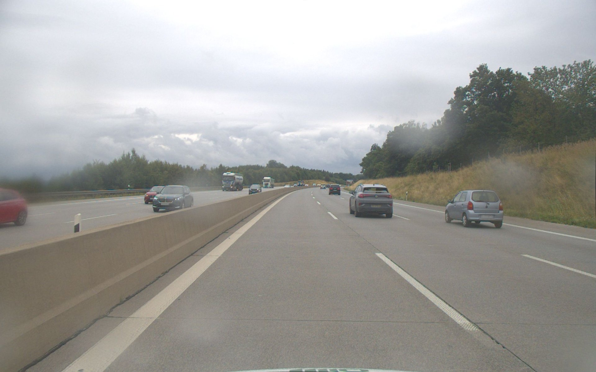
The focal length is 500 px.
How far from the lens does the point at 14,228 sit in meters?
19.4

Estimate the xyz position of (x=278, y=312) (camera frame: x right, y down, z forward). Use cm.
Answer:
(-29, 149, 607)

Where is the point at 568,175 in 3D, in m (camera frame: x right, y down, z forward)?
(18.58, -0.48, 35.00)

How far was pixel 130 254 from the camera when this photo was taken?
7.01 m

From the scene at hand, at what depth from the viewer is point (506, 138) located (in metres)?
70.0

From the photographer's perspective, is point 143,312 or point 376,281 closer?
point 143,312

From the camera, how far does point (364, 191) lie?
2303cm

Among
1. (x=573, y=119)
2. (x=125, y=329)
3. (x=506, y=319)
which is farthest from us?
(x=573, y=119)

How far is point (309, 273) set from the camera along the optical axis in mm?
8696

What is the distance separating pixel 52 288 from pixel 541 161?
43.1 metres

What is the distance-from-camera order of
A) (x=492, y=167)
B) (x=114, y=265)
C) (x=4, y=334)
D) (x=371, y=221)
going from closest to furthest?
(x=4, y=334) → (x=114, y=265) → (x=371, y=221) → (x=492, y=167)

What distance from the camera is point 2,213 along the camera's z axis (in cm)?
1889

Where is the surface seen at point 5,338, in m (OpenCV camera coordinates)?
(-2.30, 1.15, 3.88)

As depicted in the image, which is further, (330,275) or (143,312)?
(330,275)

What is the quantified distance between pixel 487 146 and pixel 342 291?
75.7 m

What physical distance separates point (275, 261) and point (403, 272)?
2.54 metres

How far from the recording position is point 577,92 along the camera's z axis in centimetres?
6153

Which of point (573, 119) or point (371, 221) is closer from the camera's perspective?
point (371, 221)

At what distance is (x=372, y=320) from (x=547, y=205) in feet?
98.6

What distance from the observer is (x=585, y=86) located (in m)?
59.6

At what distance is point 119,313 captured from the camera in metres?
5.84

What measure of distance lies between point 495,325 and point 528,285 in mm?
2746

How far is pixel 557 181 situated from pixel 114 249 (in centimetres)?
3527
